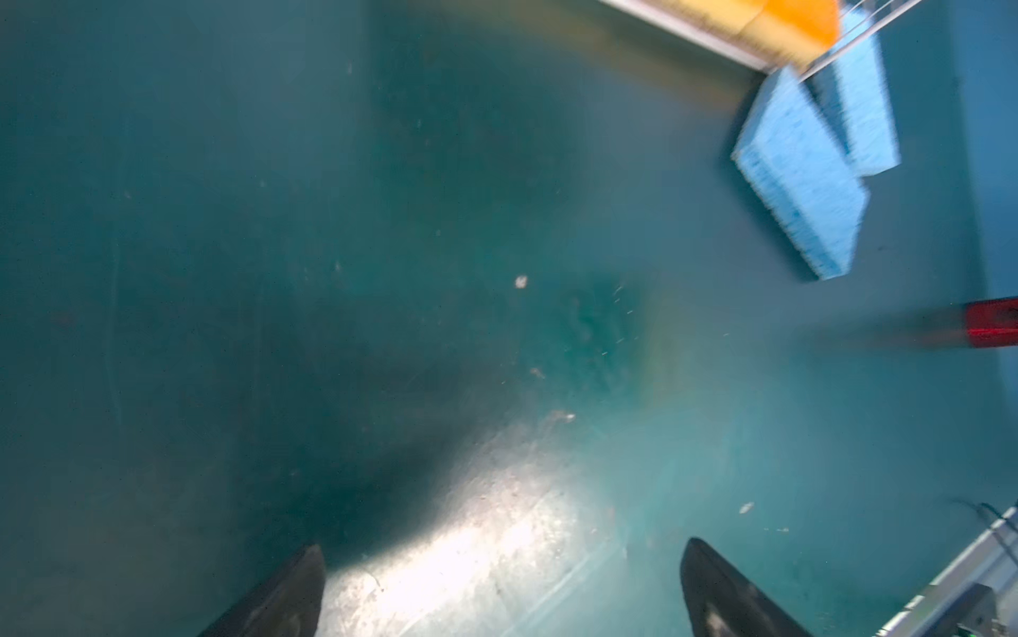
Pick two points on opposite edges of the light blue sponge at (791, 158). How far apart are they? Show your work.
Actual span ≈ 12.7 cm
Opposite edges: (755, 100), (852, 257)
Apparent span = √((852 − 755)² + (257 − 100)²) = 185 px
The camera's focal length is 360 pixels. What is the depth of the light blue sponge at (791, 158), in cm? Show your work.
Depth = focal length × actual span ÷ apparent span = 360 × 12.7 ÷ 185 = 24.7 cm
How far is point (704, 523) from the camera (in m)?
0.20
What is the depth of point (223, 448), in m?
0.11
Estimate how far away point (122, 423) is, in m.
0.10
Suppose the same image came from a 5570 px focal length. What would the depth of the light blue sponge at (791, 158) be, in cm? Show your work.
Depth = focal length × actual span ÷ apparent span = 5570 × 12.7 ÷ 185 = 382.4 cm
